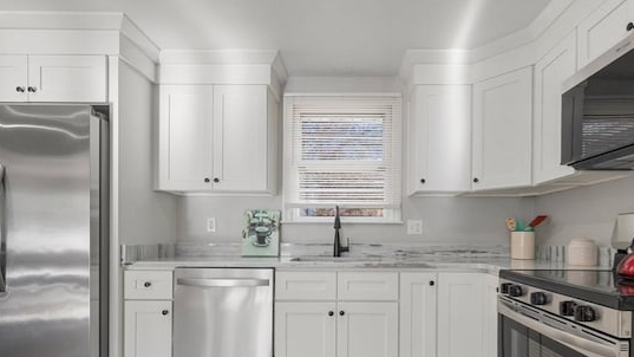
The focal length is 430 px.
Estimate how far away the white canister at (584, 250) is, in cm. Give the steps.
Edges: (566, 253), (598, 253)
Physical span ≈ 18.2 cm
Span in pixels = 598 - 566 = 32 px
Depth = focal length · physical span / span in pixels = 430 · 18.2 / 32 = 244.6 cm
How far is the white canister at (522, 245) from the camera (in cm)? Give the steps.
Edges: (523, 230), (523, 260)
Physical span ≈ 20.9 cm
Span in pixels = 260 - 230 = 30 px
Depth = focal length · physical span / span in pixels = 430 · 20.9 / 30 = 299.6 cm
